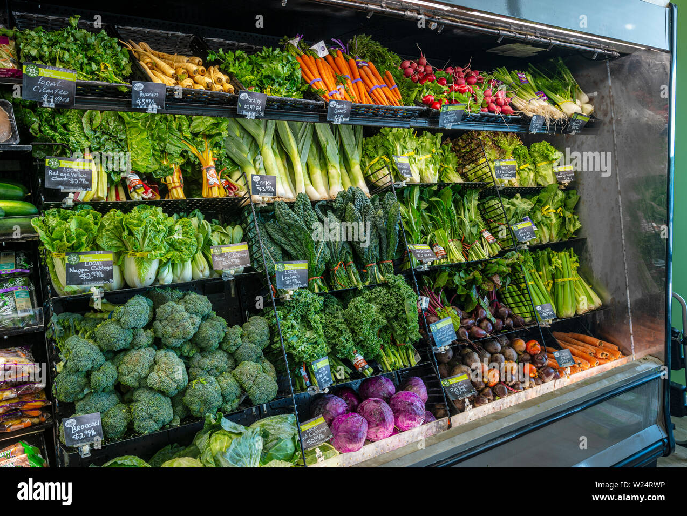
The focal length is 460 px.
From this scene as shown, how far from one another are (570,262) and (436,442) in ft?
7.22

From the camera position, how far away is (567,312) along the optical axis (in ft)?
12.5

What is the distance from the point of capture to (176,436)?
247 centimetres

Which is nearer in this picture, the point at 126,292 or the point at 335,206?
the point at 126,292

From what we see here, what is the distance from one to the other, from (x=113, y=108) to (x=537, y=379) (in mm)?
3142

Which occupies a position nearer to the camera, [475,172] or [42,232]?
[42,232]

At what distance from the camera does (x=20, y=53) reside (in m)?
2.01

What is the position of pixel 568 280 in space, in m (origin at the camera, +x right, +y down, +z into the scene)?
(1.87, 0.19, 3.85)

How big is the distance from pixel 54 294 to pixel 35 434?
0.69m

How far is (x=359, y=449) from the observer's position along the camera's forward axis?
8.01 ft

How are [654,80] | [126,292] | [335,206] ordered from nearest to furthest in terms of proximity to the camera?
[126,292], [335,206], [654,80]

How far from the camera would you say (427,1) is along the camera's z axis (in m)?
2.27

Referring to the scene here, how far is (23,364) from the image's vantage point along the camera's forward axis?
2129mm

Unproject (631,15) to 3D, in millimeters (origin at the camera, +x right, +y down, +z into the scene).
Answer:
(1895, -1592, 3047)

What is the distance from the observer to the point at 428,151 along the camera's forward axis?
11.3ft

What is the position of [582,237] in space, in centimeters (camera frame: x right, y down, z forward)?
(209, -18, 405)

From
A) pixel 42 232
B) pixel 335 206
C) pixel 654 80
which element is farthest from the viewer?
pixel 654 80

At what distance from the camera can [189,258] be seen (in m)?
2.24

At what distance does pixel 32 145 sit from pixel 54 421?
4.13ft

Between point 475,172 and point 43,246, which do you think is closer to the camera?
point 43,246

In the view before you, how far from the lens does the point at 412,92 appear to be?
3.09 metres

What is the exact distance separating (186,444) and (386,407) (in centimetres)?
111

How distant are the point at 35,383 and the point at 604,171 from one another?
4181mm
